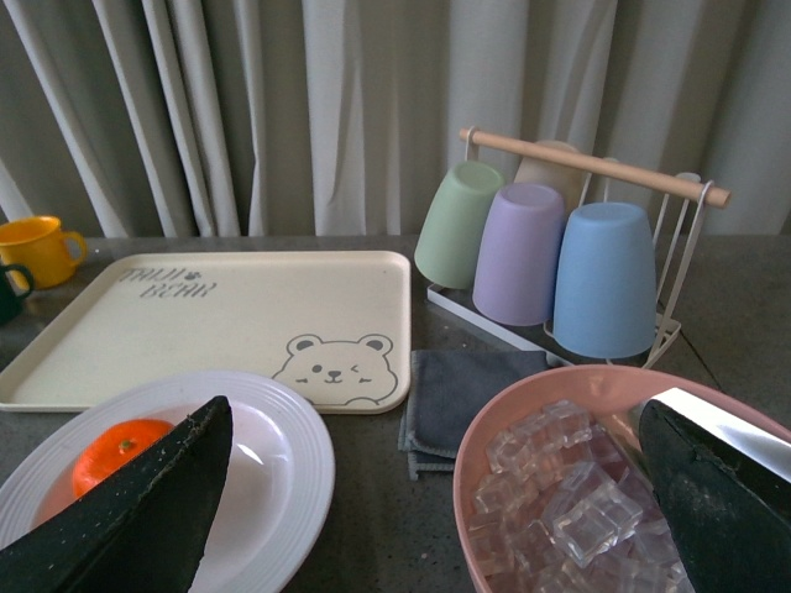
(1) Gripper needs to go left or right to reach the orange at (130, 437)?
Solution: left
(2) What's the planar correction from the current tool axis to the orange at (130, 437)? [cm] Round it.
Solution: 18 centimetres left; 16 centimetres down
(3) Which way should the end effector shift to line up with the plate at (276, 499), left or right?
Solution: left
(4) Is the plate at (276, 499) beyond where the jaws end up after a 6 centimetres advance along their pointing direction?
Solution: yes
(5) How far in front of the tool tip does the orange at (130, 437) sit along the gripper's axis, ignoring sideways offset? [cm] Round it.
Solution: 15 centimetres
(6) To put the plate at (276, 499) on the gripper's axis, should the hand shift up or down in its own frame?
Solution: down
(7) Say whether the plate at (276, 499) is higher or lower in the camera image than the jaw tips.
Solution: lower
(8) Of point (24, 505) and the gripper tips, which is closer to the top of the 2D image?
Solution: the gripper tips
